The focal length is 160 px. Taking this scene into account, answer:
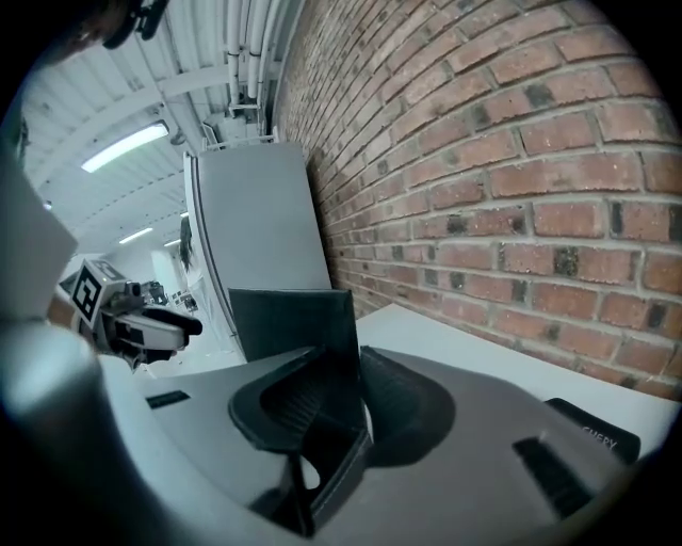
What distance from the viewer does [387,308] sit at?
1.592ft

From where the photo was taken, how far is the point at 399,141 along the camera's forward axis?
1.008 feet

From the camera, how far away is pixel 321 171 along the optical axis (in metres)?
0.71

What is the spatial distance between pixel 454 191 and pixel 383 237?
24.5 cm

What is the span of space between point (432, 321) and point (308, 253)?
586mm

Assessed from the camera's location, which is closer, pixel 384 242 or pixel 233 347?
pixel 384 242

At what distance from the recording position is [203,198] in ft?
1.69

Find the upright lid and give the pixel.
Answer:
[294,319]

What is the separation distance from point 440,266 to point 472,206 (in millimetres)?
142

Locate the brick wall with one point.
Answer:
[513, 160]

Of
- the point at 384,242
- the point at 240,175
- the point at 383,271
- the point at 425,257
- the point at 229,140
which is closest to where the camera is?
the point at 425,257

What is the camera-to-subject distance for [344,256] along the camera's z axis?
0.74 metres

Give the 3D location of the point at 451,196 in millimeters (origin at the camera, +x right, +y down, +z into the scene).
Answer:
(205, -135, 255)

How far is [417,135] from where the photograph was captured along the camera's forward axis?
264mm

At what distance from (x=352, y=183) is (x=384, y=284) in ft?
1.21

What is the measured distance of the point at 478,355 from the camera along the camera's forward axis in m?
0.22

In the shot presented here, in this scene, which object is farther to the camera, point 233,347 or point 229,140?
point 229,140

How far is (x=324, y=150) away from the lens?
0.63 metres

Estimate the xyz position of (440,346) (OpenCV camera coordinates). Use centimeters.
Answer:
(20.1, 16.2, 28.2)
